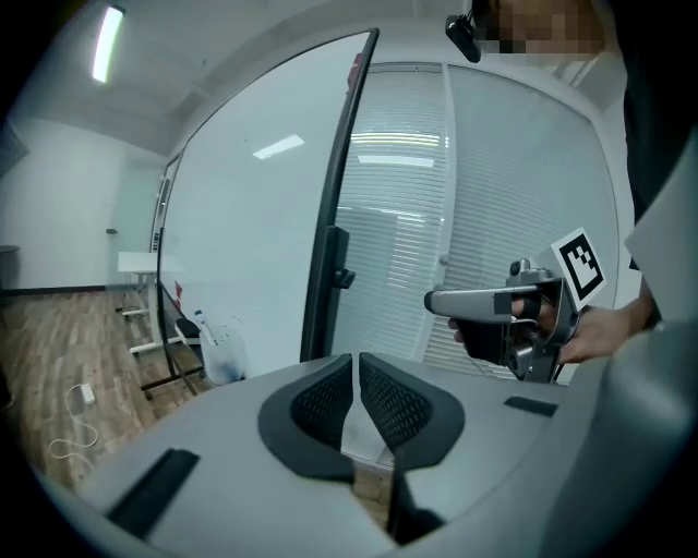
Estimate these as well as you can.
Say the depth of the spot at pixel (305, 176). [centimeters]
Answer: About 22.2 centimeters
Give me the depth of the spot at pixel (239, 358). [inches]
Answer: About 11.2 inches
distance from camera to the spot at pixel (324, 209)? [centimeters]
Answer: About 20.9 centimeters
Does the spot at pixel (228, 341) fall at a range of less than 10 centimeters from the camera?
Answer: Nope
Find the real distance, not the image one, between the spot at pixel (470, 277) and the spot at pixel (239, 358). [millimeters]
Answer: About 773 millimeters
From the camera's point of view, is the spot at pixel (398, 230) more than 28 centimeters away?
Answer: Yep
